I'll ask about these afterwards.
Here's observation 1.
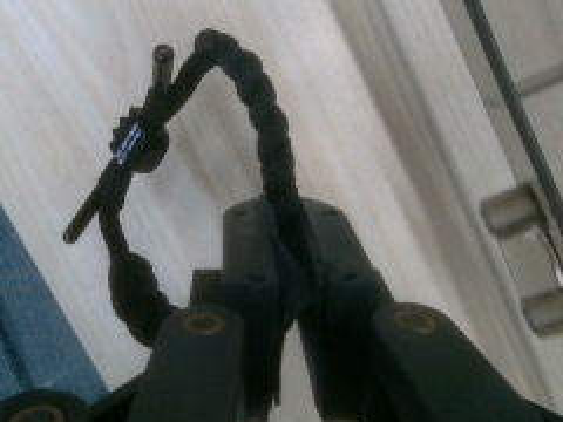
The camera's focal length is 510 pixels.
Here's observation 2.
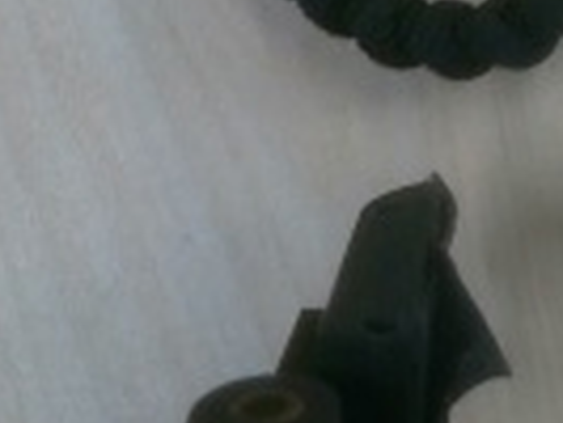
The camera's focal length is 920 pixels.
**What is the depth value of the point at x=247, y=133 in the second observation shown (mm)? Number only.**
124

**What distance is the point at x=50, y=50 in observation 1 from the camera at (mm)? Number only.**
157

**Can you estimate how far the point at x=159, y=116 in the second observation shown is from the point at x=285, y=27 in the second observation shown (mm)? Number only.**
21

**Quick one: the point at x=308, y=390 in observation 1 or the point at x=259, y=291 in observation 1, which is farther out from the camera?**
point at x=308, y=390 in observation 1

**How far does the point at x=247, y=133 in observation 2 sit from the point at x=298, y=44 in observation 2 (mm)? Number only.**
14

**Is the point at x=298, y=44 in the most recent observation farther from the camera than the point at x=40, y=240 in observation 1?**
no

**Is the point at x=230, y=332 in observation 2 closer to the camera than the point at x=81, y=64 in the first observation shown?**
yes

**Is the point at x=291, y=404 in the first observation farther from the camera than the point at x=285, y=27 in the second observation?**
yes

